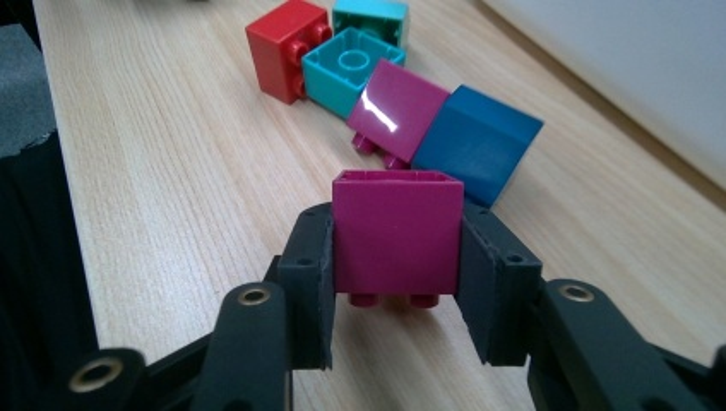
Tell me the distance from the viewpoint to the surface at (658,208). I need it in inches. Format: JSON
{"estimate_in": 6}
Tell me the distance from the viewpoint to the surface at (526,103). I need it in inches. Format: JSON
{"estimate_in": 7}
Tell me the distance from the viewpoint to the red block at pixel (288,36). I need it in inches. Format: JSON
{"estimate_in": 6}
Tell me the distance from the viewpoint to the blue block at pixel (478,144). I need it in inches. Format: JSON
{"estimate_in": 5}
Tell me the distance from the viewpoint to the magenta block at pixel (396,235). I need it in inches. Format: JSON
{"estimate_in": 3}
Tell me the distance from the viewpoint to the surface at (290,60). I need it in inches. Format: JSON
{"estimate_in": 6}
